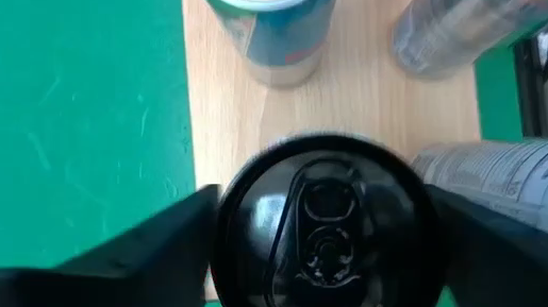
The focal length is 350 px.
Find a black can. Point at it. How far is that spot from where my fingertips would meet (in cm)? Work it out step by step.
Where the fingertips would meet: pixel (319, 200), depth ≈ 11.0 cm
Black can: pixel (329, 255), depth ≈ 8.2 cm
Ahead = object depth − fingertip depth = 8.2 − 11.0 = -2.8 cm
Right of the fingertips ≈ 0.0 cm
Down from the fingertips ≈ 0.8 cm
Total distance = √(ahead² + right² + down²) = √((-2.8)² + 0.0² + 0.8²) = 2.9 cm
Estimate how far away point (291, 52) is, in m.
0.151
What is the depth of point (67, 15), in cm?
28.6
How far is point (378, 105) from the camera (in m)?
0.237
